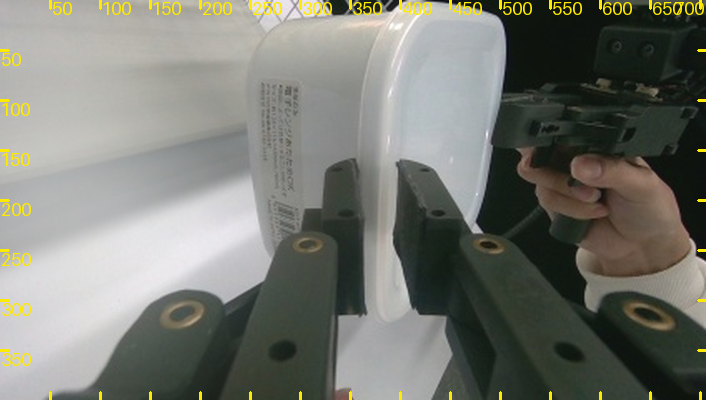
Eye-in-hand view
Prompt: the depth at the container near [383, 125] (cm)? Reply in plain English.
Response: The camera is 11.5 cm from the container near [383, 125].

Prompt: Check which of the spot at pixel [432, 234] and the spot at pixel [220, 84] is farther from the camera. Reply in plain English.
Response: The spot at pixel [220, 84] lies farther out.

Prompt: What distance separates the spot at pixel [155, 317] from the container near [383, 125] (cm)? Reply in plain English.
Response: The distance is about 8.2 cm.

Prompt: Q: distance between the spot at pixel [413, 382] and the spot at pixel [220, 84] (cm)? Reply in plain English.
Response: Around 32.8 cm.

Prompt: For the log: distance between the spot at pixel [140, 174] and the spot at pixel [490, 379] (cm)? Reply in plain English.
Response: ~26.5 cm

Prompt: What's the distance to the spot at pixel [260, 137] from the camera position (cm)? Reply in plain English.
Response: About 16.5 cm from the camera.

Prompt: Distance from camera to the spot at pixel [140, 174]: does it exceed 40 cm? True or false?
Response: False

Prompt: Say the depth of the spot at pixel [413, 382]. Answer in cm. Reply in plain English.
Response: Close to 33.6 cm.

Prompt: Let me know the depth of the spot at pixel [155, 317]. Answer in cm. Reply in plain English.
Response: Roughly 5.8 cm.

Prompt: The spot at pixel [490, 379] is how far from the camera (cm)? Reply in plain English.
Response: Depth: 6.6 cm.

